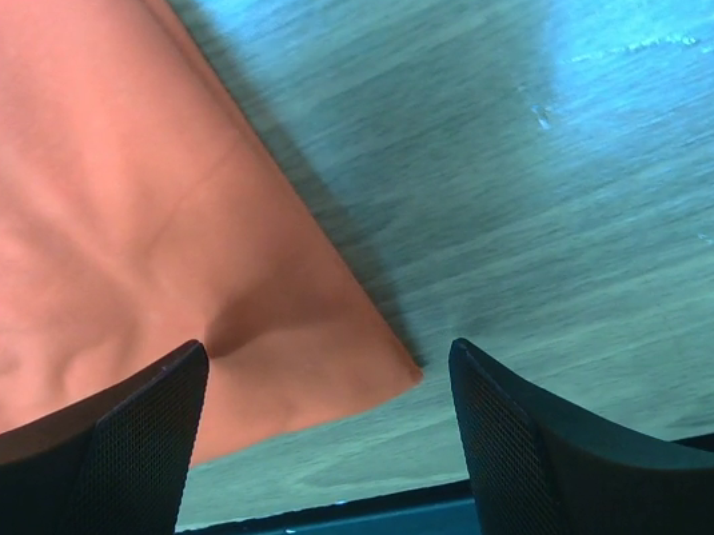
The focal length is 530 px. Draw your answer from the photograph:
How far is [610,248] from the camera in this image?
13.6cm

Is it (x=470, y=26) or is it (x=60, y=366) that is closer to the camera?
(x=470, y=26)

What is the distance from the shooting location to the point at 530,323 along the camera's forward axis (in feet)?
0.50

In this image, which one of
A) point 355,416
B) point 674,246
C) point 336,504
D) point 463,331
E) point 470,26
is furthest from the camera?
point 336,504

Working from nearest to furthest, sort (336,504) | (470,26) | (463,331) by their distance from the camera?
(470,26) < (463,331) < (336,504)

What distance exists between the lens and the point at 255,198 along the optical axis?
139 mm

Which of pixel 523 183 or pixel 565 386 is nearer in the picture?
pixel 523 183

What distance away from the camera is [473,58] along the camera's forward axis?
0.379 feet

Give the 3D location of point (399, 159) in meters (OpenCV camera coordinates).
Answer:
(0.010, -0.026, 0.130)

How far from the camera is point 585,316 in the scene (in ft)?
0.49

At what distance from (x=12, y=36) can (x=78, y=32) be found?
1.7 cm

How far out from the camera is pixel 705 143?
12.0cm

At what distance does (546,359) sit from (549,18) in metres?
0.09

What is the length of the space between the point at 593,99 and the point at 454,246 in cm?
4.7

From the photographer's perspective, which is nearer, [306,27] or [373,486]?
[306,27]

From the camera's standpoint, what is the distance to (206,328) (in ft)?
0.53

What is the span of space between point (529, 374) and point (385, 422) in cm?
5.2

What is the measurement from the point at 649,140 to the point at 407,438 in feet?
0.39

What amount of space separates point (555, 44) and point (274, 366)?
119 millimetres

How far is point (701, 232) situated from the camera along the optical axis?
131mm

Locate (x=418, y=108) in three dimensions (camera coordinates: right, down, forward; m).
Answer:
(0.014, -0.037, 0.123)

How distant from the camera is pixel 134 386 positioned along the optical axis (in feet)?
0.35

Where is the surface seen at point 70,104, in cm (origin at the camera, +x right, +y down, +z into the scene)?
(-7.3, -4.1, 13.2)
